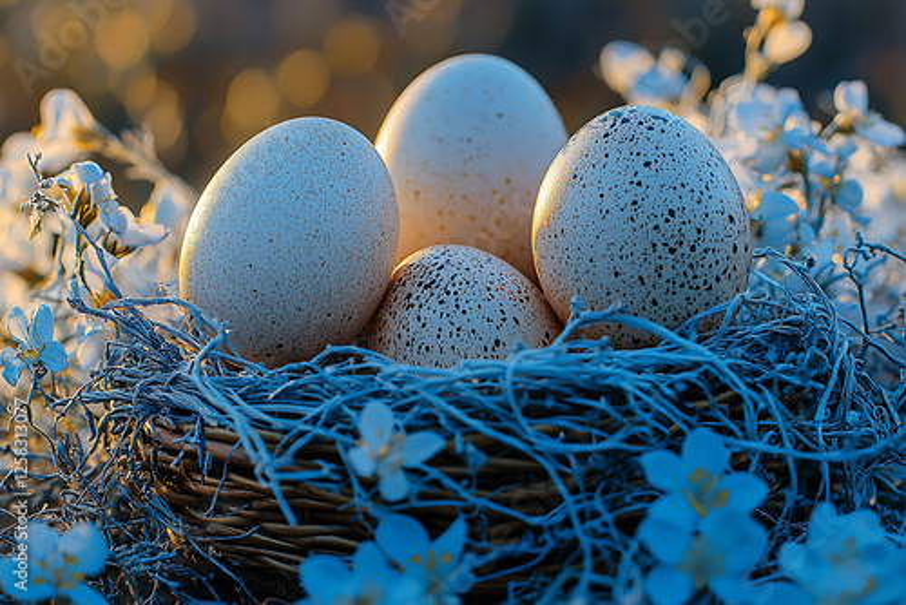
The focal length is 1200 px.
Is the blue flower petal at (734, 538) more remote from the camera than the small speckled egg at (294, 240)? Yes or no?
No
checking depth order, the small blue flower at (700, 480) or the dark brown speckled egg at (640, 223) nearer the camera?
small blue flower
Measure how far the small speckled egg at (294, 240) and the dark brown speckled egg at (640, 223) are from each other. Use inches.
3.0
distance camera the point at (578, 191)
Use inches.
10.5
